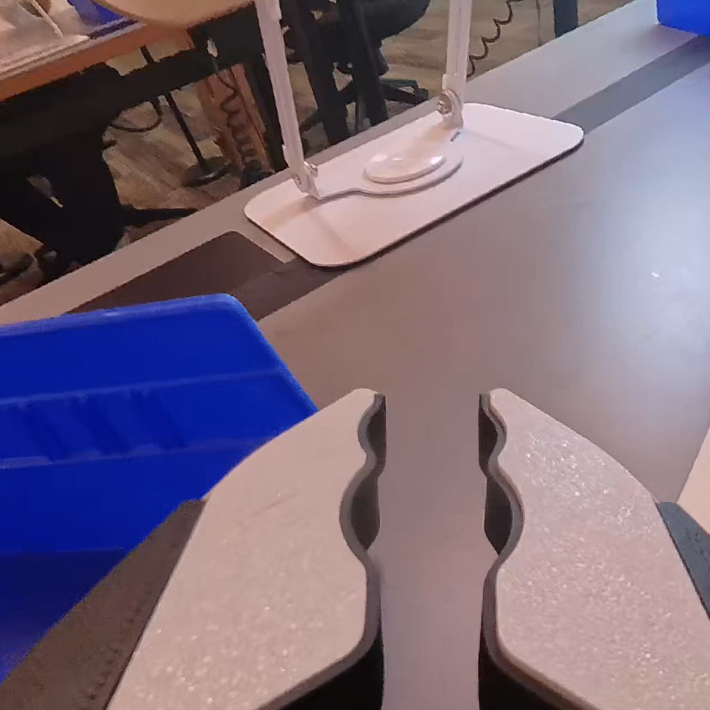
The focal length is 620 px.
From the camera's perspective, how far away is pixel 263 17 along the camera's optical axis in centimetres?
38.9

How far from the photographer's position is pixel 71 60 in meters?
1.418

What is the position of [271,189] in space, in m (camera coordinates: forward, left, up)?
(0.531, 0.062, 0.126)

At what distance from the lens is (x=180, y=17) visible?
1.121 feet

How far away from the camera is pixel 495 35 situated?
353.6cm

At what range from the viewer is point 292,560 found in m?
0.083

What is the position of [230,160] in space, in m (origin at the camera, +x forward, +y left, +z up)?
(2.894, 0.503, 0.800)

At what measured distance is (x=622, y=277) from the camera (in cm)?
31.1

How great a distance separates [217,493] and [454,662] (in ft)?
0.402

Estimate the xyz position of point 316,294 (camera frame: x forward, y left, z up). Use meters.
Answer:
(0.388, 0.020, 0.033)

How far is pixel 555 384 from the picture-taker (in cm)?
26.5

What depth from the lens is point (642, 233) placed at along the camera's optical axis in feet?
1.110

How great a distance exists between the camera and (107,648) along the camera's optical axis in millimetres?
72
